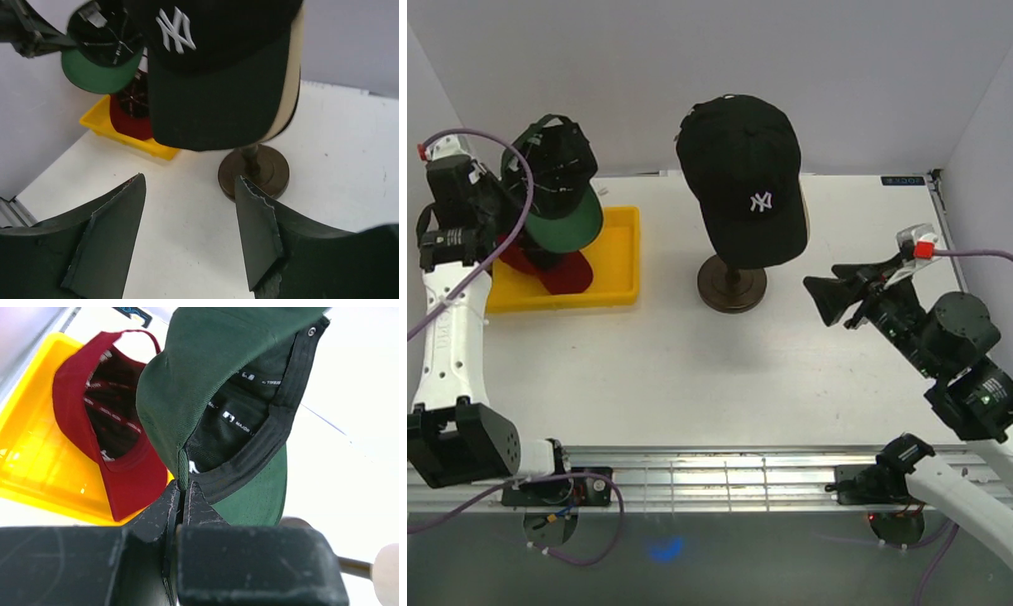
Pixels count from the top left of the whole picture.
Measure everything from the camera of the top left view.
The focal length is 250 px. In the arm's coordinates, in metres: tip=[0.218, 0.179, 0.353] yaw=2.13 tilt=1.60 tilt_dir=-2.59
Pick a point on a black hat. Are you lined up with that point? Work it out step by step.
Black hat: pixel (212, 87)
Spot straight below the gripper: (253, 295)
Offset right in the image ≈ 0.015 m, ignoring height (the point only appears left of the landing spot because of the viewpoint)
Offset up in the image ≈ 0.109 m
Image right, in the arm's axes = (cos(yaw), sin(yaw)) = (cos(2.13), sin(2.13)) = (-0.531, 0.848)
Image up, in the arm's axes = (-sin(yaw), cos(yaw)) = (-0.848, -0.531)
Move = offset right · image right + offset up · image up = 0.015 · (-0.531, 0.848) + 0.109 · (-0.848, -0.531) = (-0.100, -0.045) m
Target = tip + move = (0.218, 0.179) + (-0.100, -0.045) = (0.118, 0.134) m
Length of the move = √((-0.100)² + (-0.045)²) = 0.110 m
Lined up (within 0.02 m)? 0.110 ≥ 0.02, so no
